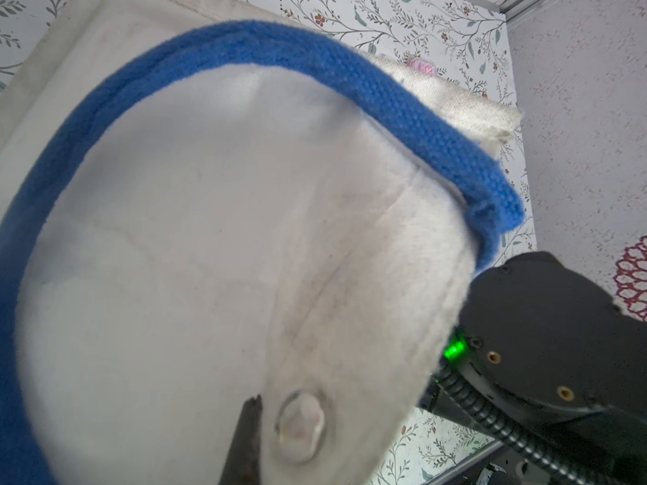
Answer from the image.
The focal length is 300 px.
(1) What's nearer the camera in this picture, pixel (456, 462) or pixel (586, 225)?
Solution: pixel (456, 462)
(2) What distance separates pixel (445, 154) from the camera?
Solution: about 7.5 cm
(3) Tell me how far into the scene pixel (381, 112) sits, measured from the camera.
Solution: about 8.0 cm
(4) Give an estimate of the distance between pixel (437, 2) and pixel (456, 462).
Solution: about 66.8 cm
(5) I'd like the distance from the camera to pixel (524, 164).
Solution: about 65.1 cm
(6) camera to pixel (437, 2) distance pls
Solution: about 53.6 cm
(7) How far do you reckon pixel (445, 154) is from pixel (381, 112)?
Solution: about 1.8 cm
